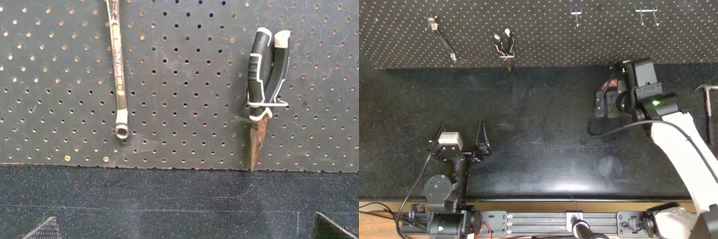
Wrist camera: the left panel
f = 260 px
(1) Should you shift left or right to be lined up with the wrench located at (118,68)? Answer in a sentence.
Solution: To grasp the wrench located at (118,68), the jaws have to slide left.
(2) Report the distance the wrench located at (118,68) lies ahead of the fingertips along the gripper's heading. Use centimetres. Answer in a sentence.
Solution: The remaining forward travel before the fingers are even with the wrench located at (118,68) is 22.6 centimetres.
